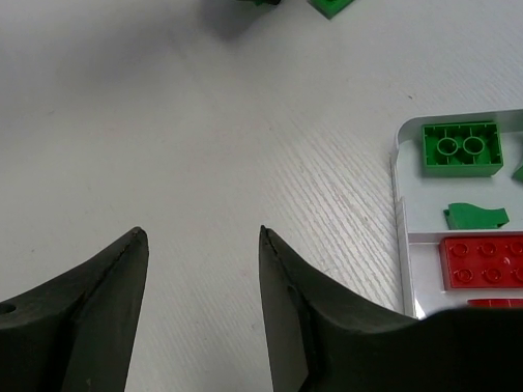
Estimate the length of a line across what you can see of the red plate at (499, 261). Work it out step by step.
Real size: about 3.2 cm
Edge pixels: (494, 236), (496, 288)
Size in pixels = sqrt((496 - 494)^2 + (288 - 236)^2) = 52 px
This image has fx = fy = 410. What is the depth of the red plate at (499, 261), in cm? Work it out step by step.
Depth = focal length * real size / size in pixels = 410 * 3.2 / 52 = 25.2 cm
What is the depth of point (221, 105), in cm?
36.8
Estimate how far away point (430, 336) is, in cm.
3.7
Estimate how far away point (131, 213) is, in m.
0.361
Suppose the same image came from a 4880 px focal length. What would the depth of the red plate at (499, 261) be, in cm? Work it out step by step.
Depth = focal length * real size / size in pixels = 4880 * 3.2 / 52 = 300.3 cm
